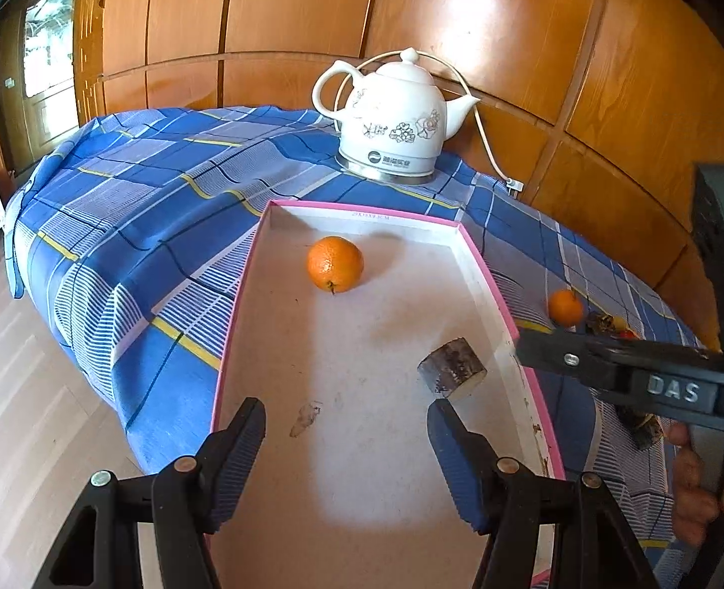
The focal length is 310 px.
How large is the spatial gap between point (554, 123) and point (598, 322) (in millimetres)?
378

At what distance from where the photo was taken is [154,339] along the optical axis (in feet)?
0.583

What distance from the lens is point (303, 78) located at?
548 mm

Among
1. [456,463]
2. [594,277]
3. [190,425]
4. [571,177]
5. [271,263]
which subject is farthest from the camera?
[571,177]

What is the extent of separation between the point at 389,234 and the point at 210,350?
0.645 ft

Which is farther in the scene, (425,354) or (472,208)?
(472,208)

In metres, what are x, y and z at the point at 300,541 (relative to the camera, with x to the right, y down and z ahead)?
(-0.028, 0.118, 0.112)

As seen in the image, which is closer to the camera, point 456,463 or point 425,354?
point 456,463

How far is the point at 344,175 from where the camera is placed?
0.398 metres

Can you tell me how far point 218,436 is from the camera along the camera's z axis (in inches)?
3.13

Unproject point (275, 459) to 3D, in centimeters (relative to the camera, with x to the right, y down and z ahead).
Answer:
(-4.5, 8.6, 14.0)

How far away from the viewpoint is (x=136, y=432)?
0.144 meters

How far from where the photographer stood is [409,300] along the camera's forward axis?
24.3 centimetres

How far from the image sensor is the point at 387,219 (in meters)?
0.289

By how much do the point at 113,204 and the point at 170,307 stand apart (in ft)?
0.769

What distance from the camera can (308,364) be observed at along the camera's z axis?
0.609 feet

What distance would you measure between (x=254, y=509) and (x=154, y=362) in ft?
0.388
